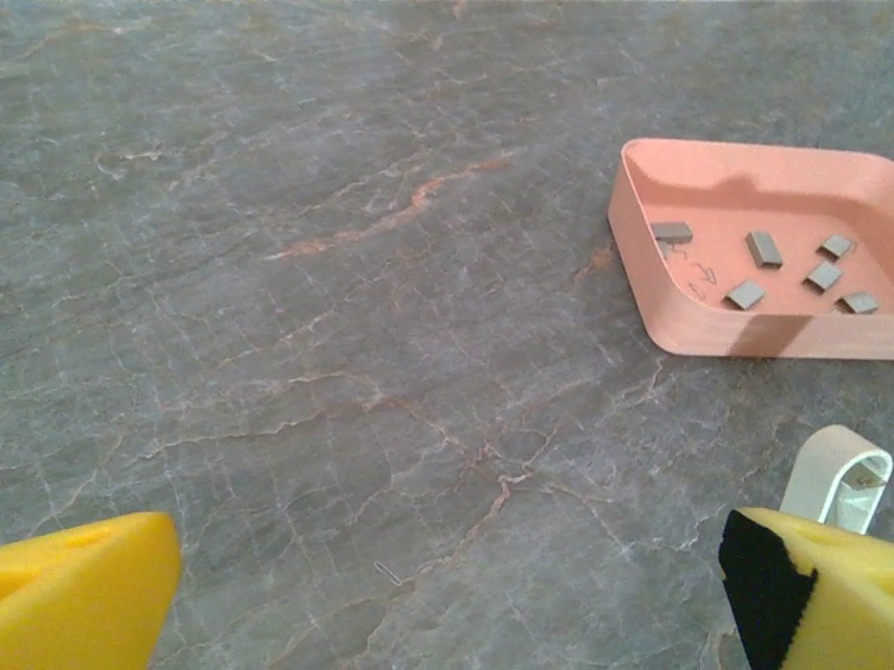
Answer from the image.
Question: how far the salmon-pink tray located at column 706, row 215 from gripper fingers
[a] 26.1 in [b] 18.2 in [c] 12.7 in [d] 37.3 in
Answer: c

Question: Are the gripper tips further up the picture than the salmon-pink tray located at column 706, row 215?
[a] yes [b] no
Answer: b

